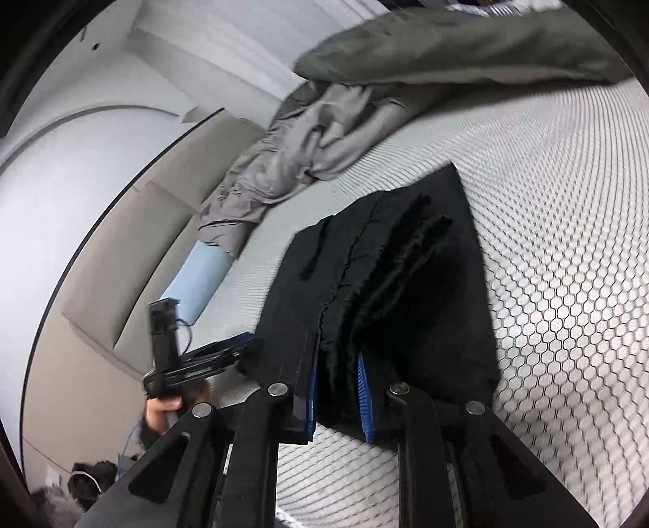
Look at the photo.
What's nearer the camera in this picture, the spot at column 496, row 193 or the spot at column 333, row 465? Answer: spot at column 333, row 465
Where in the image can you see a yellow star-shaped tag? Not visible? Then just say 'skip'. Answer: skip
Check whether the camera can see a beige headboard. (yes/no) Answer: Yes.
